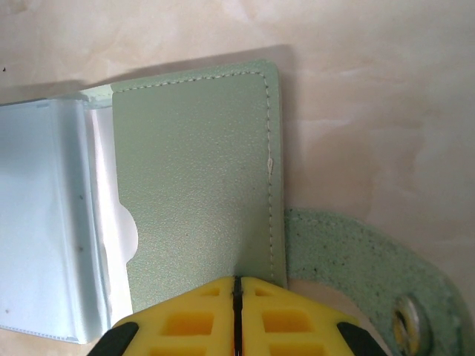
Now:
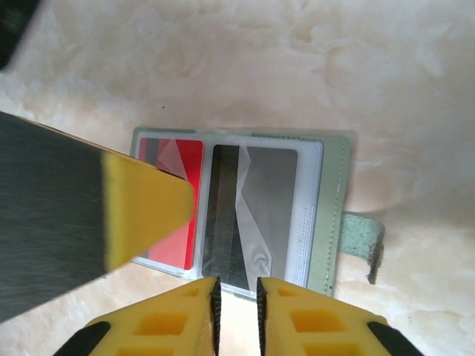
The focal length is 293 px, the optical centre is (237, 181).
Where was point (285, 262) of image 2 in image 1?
hidden
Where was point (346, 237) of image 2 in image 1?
[298, 254]
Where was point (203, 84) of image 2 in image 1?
[49, 20]
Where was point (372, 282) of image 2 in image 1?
hidden
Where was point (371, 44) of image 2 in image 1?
out of view
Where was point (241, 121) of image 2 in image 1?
[111, 72]
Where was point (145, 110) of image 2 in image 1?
out of view
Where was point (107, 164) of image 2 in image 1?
moved
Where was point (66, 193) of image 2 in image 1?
out of view
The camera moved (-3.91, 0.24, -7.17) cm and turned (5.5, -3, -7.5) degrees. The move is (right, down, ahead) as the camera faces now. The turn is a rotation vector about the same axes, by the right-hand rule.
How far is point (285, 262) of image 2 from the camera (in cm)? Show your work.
Match in image 1: hidden, so can't triangulate
Depth ~ 16.5 cm
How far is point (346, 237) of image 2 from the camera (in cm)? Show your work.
Match in image 1: (298, 254)
Lens distortion: small
Corrected for the turn = (298, 254) rotated by (-5.5, 3, 7.5) degrees = (304, 294)
Shift in y = 294 - 237 = 57 px
Pixels from centre = 294 - 181 = 113 px
Depth = (focal length * move down - pixels from centre * move ahead) / shift = (293 * 0.24 - 113 * (-7.17)) / 57 = (70.32 - (-810.21)) / 57 = 880.53 / 57 = 15.4 cm
